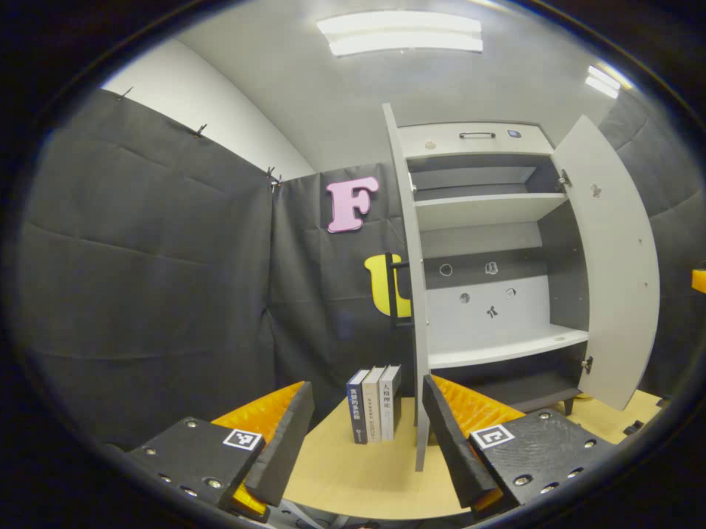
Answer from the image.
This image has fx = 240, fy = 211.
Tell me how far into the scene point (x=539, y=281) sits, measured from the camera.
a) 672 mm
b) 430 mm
b
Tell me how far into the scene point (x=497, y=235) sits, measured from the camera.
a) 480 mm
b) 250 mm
a
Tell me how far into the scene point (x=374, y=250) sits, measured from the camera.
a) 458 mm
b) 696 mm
b
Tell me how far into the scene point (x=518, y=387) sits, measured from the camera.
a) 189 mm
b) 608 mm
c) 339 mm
c
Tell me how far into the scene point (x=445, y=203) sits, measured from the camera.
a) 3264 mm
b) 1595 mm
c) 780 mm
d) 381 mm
d
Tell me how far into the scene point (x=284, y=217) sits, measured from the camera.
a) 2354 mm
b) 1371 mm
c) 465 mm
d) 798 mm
d
